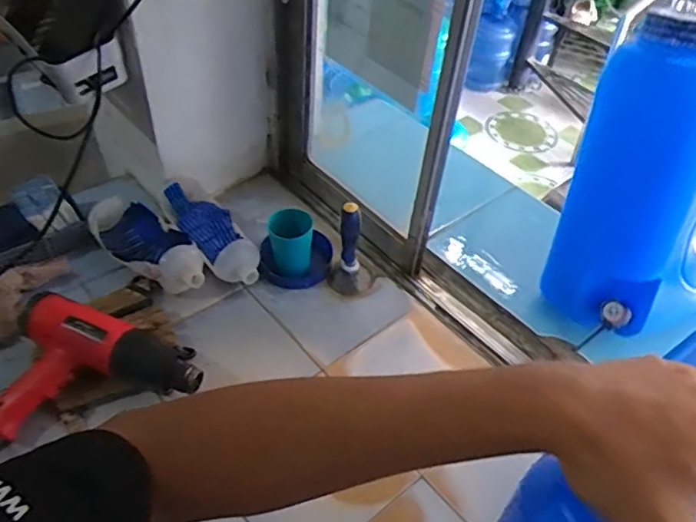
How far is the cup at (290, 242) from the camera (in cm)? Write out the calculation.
Edges: (290, 208), (290, 276)
True span ~ 11.2 cm
Span in the image = 276 - 208 = 68 px
Focal length ~ 600 px
Distance from the camera = focal length * true span / span in the image = 600 * 11.2 / 68 = 98.8 cm
